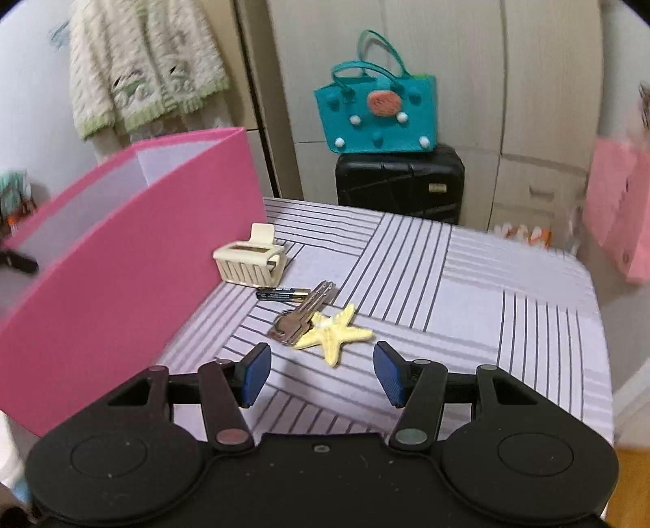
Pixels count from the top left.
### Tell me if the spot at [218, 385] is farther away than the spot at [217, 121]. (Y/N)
N

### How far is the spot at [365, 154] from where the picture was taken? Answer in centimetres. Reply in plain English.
I'd say 77.9 centimetres.

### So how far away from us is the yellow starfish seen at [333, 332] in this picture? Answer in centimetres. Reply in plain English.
19.6 centimetres or so.

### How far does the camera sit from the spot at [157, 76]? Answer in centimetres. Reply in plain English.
It's 71.7 centimetres away.

